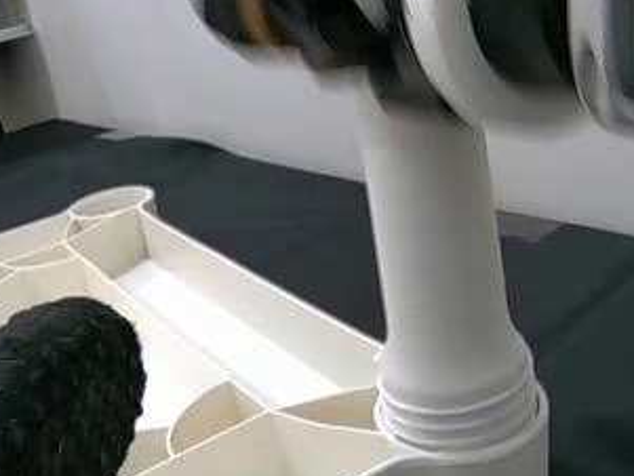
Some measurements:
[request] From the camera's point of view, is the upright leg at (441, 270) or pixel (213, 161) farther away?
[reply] pixel (213, 161)
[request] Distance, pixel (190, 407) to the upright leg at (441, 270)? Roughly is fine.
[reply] ~5 inches
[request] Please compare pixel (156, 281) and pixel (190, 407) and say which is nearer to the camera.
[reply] pixel (190, 407)
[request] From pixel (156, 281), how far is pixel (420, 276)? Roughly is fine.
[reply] ~11 inches
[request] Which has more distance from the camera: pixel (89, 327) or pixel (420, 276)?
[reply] pixel (420, 276)
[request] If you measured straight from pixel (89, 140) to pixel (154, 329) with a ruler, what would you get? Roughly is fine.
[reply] ~20 inches
